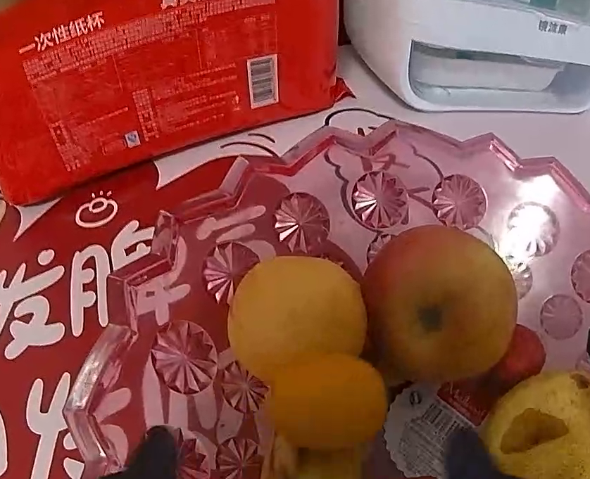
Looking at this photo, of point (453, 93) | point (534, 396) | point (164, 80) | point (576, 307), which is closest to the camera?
point (534, 396)

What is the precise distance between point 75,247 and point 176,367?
154 mm

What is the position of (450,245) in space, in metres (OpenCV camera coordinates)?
(0.060, 0.001, 0.162)

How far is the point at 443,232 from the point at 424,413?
8.3 cm

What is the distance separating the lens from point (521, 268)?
208mm

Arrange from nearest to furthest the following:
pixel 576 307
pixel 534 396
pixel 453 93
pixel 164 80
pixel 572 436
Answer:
pixel 572 436 < pixel 534 396 < pixel 576 307 < pixel 164 80 < pixel 453 93

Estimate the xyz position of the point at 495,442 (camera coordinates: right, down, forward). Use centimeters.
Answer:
(7.7, 7.4, 13.8)

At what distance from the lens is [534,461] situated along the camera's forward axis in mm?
116

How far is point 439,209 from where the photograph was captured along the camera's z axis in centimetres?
22.2

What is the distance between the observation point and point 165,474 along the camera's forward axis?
3.25 inches

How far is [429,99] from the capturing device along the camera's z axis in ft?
1.134

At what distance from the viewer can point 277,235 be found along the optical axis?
202 mm

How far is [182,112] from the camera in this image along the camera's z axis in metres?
0.293

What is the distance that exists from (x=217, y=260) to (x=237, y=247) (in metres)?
0.012

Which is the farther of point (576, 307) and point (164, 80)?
point (164, 80)

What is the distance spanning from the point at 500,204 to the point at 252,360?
0.154m

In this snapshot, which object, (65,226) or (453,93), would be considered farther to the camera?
(453,93)

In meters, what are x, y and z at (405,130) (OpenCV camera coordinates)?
(0.056, -0.058, 0.214)

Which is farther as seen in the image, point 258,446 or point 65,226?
point 65,226

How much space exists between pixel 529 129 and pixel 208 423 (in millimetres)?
362

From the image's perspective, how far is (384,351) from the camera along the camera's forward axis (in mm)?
166

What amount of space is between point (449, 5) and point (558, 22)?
10.0cm

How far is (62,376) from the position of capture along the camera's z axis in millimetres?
202
